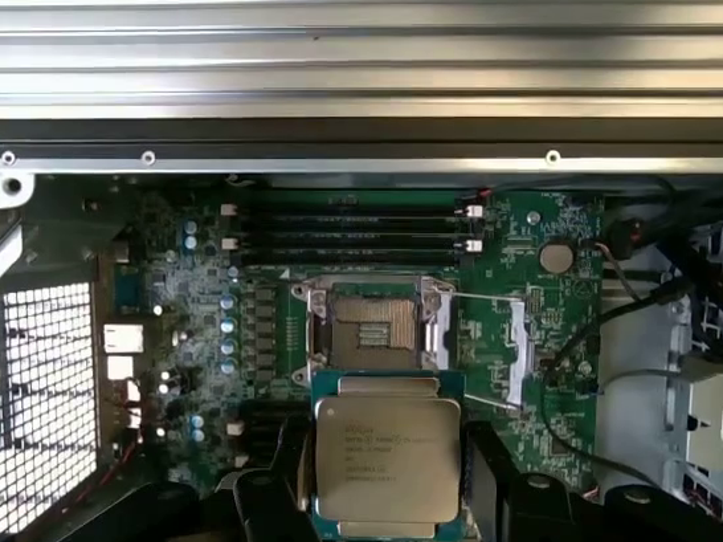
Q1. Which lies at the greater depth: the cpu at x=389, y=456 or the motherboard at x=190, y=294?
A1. I'd go with the motherboard.

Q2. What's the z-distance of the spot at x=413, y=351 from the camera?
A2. I'd estimate 0.329 metres.

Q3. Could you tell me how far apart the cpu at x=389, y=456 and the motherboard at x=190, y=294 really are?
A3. 0.230 metres or so.

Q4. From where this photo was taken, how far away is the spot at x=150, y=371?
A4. The spot at x=150, y=371 sits about 0.332 metres away.

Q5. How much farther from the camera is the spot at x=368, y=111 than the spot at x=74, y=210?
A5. Depth difference is 0.118 metres.

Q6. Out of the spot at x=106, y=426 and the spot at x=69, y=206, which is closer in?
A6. It looks like the spot at x=69, y=206 is nearer.

